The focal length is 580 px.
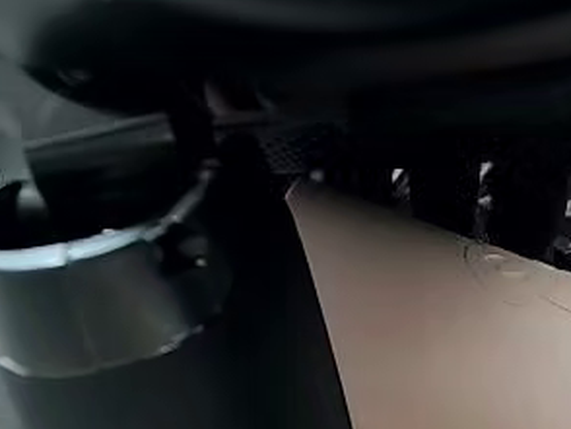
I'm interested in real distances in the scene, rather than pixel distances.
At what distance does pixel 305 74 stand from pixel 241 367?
2.9cm

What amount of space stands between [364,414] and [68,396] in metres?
0.041

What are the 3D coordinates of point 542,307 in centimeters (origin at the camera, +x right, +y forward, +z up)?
(4.3, 9.3, -1.5)

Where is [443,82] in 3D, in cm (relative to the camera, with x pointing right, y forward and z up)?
(1.5, 5.5, 1.2)

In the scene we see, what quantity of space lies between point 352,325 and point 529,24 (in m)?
0.050

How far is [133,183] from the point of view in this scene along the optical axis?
6.0 cm

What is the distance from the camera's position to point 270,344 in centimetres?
6.2

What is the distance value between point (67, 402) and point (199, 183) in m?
0.025

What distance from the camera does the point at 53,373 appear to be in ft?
0.189

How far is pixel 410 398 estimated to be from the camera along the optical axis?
0.082 m

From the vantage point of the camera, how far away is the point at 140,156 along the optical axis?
0.193 feet

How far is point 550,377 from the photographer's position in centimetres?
8.5

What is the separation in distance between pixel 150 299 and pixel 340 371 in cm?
3.7

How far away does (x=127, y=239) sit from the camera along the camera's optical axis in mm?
55

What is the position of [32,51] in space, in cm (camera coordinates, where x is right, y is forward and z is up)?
(-2.2, 5.8, 1.4)

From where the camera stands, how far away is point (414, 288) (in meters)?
0.091

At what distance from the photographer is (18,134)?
61mm
